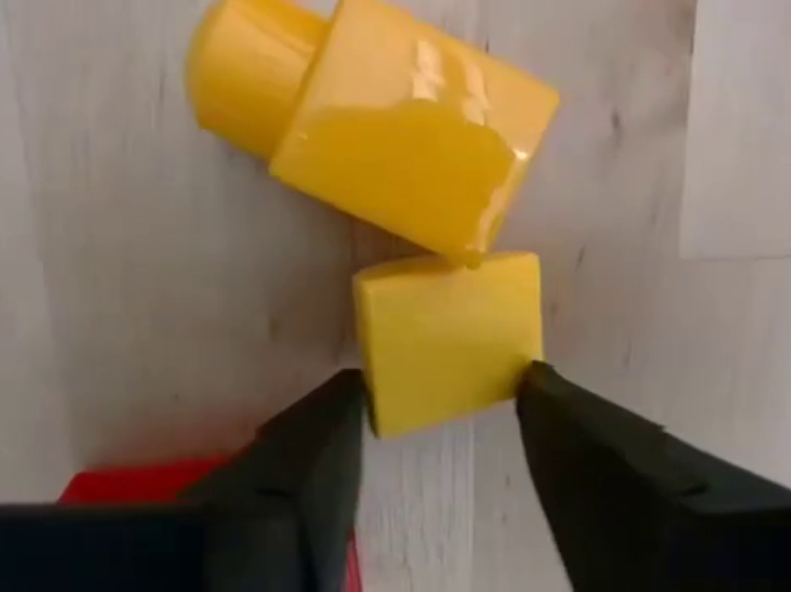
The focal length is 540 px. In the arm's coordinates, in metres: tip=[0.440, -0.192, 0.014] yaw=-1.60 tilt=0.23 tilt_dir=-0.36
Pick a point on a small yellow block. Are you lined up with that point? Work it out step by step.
Small yellow block: pixel (449, 338)
Spot straight below the gripper: (442, 388)
Gap right in the picture ≈ 0.000 m
Gap up in the picture ≈ 0.012 m
Picture right, in the arm's axes = (cos(yaw), sin(yaw)) = (cos(-1.60), sin(-1.60)) = (-0.029, -1.000)
Picture up, in the arm's axes = (-sin(yaw), cos(yaw)) = (1.000, -0.029)
Move = gap right * picture right + gap up * picture up = 0.000 * (-0.029, -1.000) + 0.012 * (1.000, -0.029) = (0.012, 0.000) m
New position = tip + move = (0.440, -0.192) + (0.012, 0.000) = (0.452, -0.192) m
Length of the move = sqrt(0.012^2 + 0.000^2) = 0.012 m
Lined up (within 0.02 m)? 0.012 < 0.02, so yes
